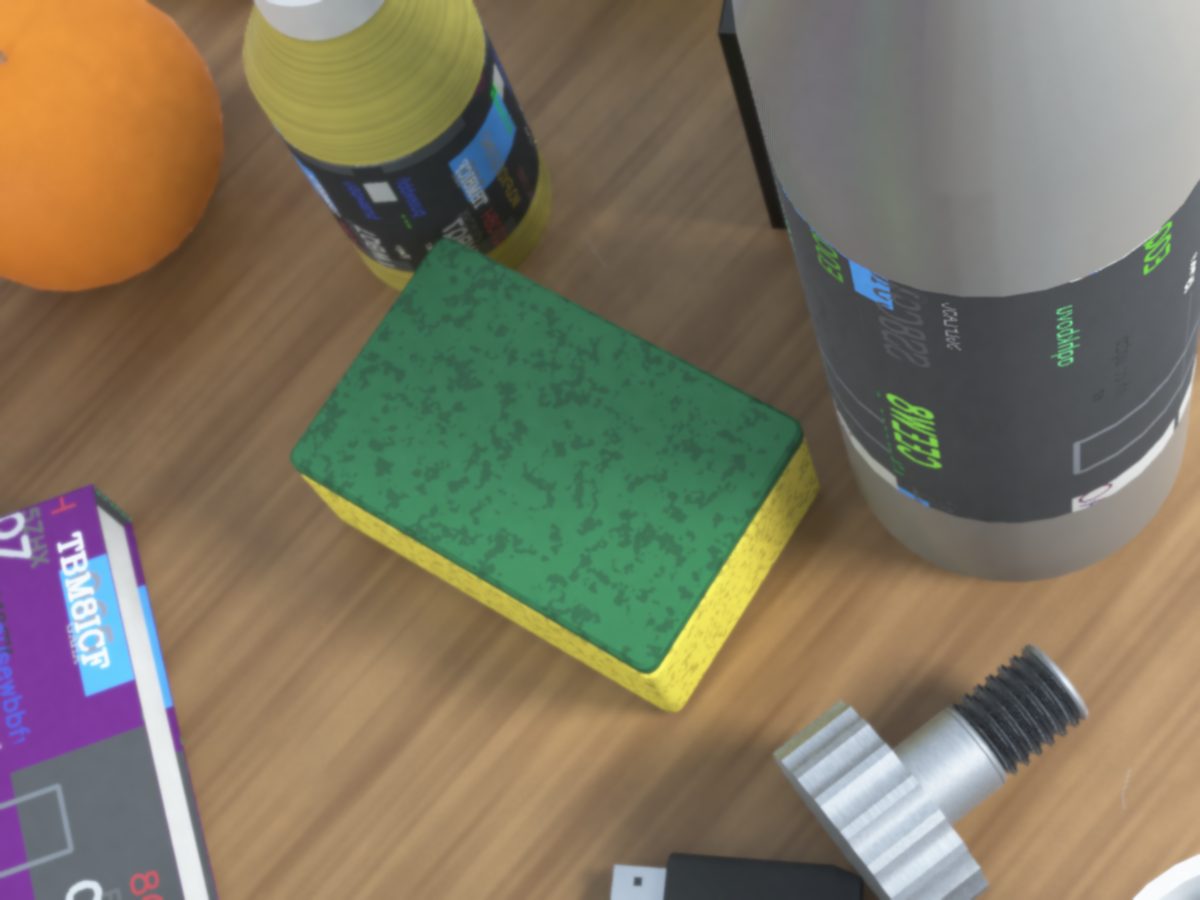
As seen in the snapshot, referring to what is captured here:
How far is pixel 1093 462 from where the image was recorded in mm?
440

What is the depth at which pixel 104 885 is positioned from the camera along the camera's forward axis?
1.610 feet

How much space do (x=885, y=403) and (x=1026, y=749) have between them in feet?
0.280

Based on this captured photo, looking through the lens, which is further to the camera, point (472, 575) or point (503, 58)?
point (503, 58)

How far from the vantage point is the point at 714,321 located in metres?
0.538

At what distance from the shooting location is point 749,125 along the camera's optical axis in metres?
0.496

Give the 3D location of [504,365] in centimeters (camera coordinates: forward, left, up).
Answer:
(50.1, 2.1, 1.9)

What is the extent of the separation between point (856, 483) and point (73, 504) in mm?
180

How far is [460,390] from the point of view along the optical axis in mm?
501

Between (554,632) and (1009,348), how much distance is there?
0.149m

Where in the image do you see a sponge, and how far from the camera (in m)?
(561, 470), 0.489 m

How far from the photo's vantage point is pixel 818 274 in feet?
1.291

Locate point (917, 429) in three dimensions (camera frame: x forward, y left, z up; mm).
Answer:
(428, -60, 4)

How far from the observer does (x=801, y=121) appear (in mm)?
338

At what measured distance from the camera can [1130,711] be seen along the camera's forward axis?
48.6cm

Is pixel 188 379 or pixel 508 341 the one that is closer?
pixel 508 341

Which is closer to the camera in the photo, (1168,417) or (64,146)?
(1168,417)

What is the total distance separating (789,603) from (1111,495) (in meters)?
0.081
